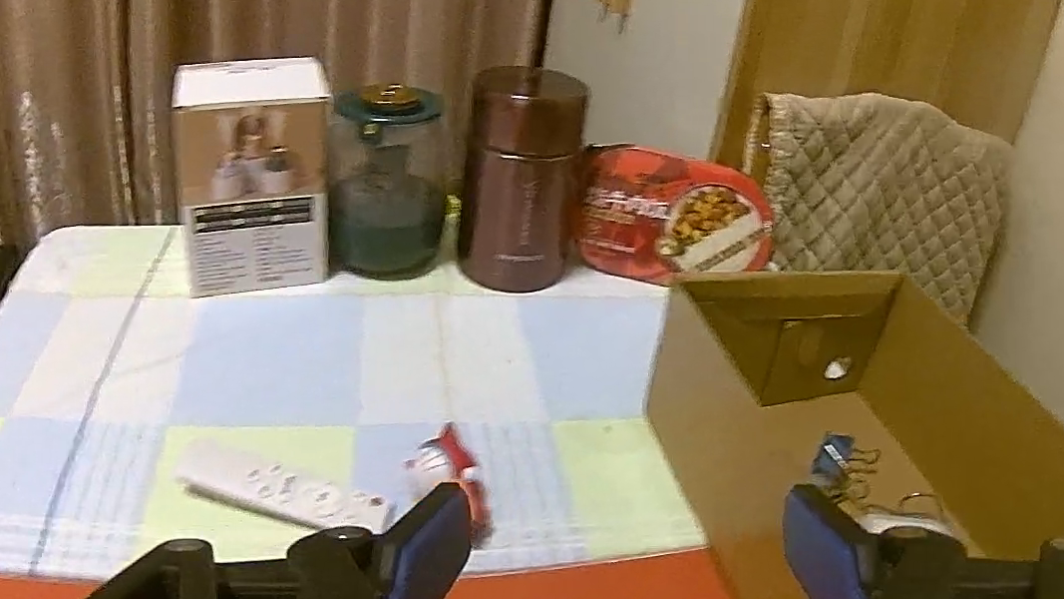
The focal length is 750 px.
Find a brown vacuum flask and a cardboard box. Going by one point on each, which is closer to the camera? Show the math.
Brown vacuum flask: pixel (526, 135), depth ≈ 63.5 cm
Cardboard box: pixel (248, 122), depth ≈ 53.9 cm
Comparison: 53.9 < 63.5
Closer to the camera: cardboard box
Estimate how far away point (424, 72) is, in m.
1.447
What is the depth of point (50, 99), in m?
1.170
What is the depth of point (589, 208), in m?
0.745
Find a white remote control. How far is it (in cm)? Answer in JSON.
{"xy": [214, 468], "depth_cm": 42.8}
